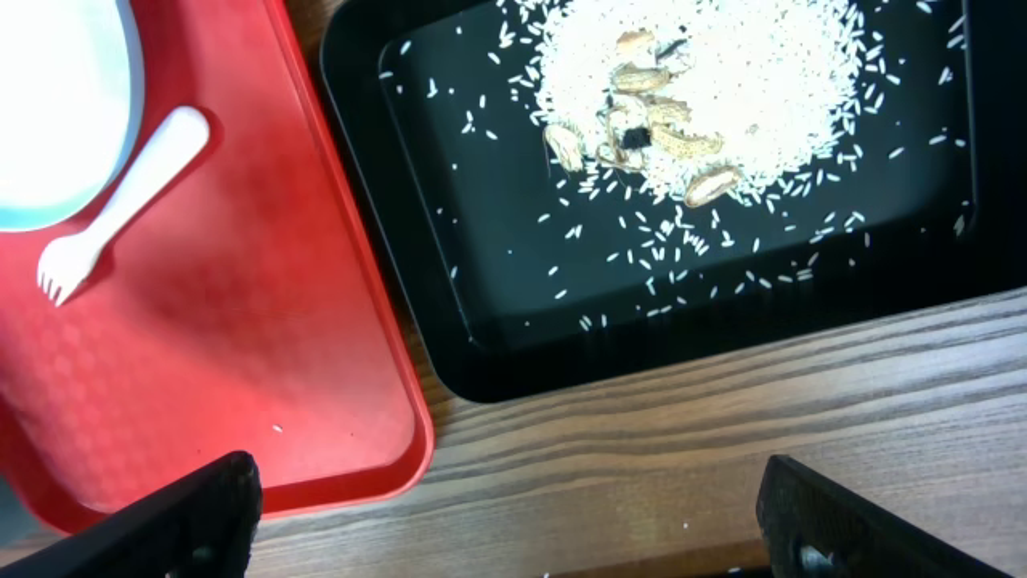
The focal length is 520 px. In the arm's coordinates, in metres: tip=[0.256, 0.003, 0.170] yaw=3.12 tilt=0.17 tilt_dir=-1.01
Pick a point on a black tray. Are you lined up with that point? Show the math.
Black tray: at (511, 350)
Spot straight below the gripper: (543, 257)
Gap right in the image ≈ -0.016 m
Gap up in the image ≈ -0.052 m
Image right, in the arm's axes = (cos(yaw), sin(yaw)) = (cos(3.12), sin(3.12)) = (-1.000, 0.022)
Image up, in the arm's axes = (-sin(yaw), cos(yaw)) = (-0.022, -1.000)
Move = gap right * image right + gap up * image up = -0.016 * (-1.000, 0.022) + (-0.052) * (-0.022, -1.000) = (0.017, 0.052) m
Goal = tip + move = (0.256, 0.003) + (0.017, 0.052) = (0.273, 0.055) m
Length of the move = sqrt(0.017^2 + 0.052^2) = 0.055 m
Lined up (within 0.02 m)? 0.055 >= 0.02, so no
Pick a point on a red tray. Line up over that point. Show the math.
Red tray: at (222, 350)
Spot straight below the gripper: (543, 257)
Gap right in the image ≈ -0.187 m
Gap up in the image ≈ -0.062 m
Image right, in the arm's axes = (cos(yaw), sin(yaw)) = (cos(3.12), sin(3.12)) = (-1.000, 0.022)
Image up, in the arm's axes = (-sin(yaw), cos(yaw)) = (-0.022, -1.000)
Move = gap right * image right + gap up * image up = -0.187 * (-1.000, 0.022) + (-0.062) * (-0.022, -1.000) = (0.188, 0.058) m
Goal = tip + move = (0.256, 0.003) + (0.188, 0.058) = (0.444, 0.061) m
Length of the move = sqrt(0.188^2 + 0.058^2) = 0.197 m
Lined up before the move (within 0.02 m)? 0.197 >= 0.02, so no
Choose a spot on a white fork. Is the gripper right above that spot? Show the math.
White fork: at (180, 137)
Spot straight below the gripper: (543, 257)
Gap right in the image ≈ -0.186 m
Gap up in the image ≈ 0.058 m
Image right, in the arm's axes = (cos(yaw), sin(yaw)) = (cos(3.12), sin(3.12)) = (-1.000, 0.022)
Image up, in the arm's axes = (-sin(yaw), cos(yaw)) = (-0.022, -1.000)
Move = gap right * image right + gap up * image up = -0.186 * (-1.000, 0.022) + 0.058 * (-0.022, -1.000) = (0.185, -0.062) m
Goal = tip + move = (0.256, 0.003) + (0.185, -0.062) = (0.441, -0.059) m
Length of the move = sqrt(0.185^2 + (-0.062)^2) = 0.195 m
Lined up (within 0.02 m)? 0.195 >= 0.02, so no
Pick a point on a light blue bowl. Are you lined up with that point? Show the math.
Light blue bowl: at (101, 42)
Spot straight below the gripper: (543, 257)
Gap right in the image ≈ -0.217 m
Gap up in the image ≈ 0.103 m
Image right, in the arm's axes = (cos(yaw), sin(yaw)) = (cos(3.12), sin(3.12)) = (-1.000, 0.022)
Image up, in the arm's axes = (-sin(yaw), cos(yaw)) = (-0.022, -1.000)
Move = gap right * image right + gap up * image up = -0.217 * (-1.000, 0.022) + 0.103 * (-0.022, -1.000) = (0.215, -0.108) m
Goal = tip + move = (0.256, 0.003) + (0.215, -0.108) = (0.471, -0.105) m
Length of the move = sqrt(0.215^2 + (-0.108)^2) = 0.241 m
Lined up (within 0.02 m)? 0.241 >= 0.02, so no
